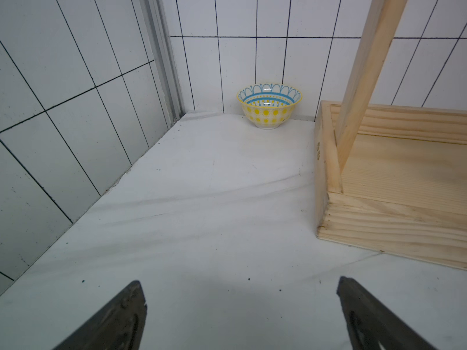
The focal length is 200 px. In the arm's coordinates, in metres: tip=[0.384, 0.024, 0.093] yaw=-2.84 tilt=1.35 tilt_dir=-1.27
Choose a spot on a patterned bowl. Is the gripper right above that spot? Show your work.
Patterned bowl: at (269, 101)
Where the gripper would land: (238, 337)
Error right in the picture: about 0.066 m
Error up in the picture: about 0.349 m
Picture right, in the arm's axes = (cos(yaw), sin(yaw)) = (cos(-2.84), sin(-2.84)) = (-0.955, -0.297)
Picture up, in the arm's axes = (-sin(yaw), cos(yaw)) = (0.297, -0.955)
Move = error right * picture right + error up * picture up = 0.066 * (-0.955, -0.297) + 0.349 * (0.297, -0.955) = (0.041, -0.353) m
New position = tip + move = (0.384, 0.024) + (0.041, -0.353) = (0.425, -0.329) m
Distance to move = sqrt(0.041^2 + (-0.353)^2) = 0.355 m
Lined up (within 0.02 m)? 0.355 >= 0.02, so no
